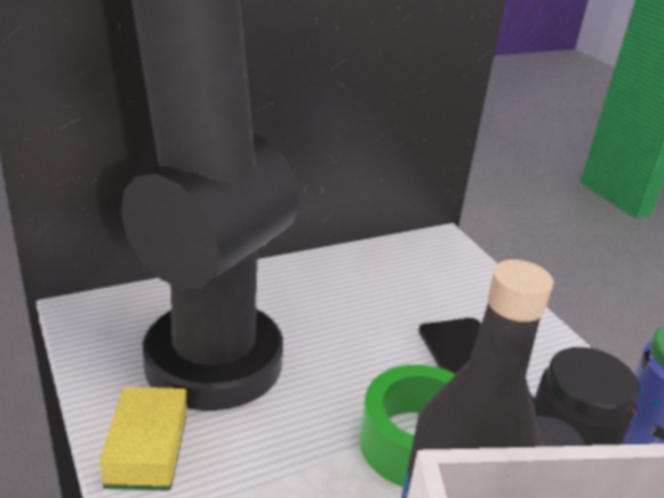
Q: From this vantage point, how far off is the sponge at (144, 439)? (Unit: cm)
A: approx. 60.1 centimeters
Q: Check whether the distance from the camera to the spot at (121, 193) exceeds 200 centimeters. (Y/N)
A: N
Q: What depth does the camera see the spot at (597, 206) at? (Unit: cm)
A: approx. 279.7 centimeters
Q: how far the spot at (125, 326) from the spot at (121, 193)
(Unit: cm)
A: approx. 14.1 centimeters
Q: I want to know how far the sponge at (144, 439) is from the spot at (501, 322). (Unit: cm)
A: approx. 35.6 centimeters
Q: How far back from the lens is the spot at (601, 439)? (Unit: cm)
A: approx. 59.1 centimeters
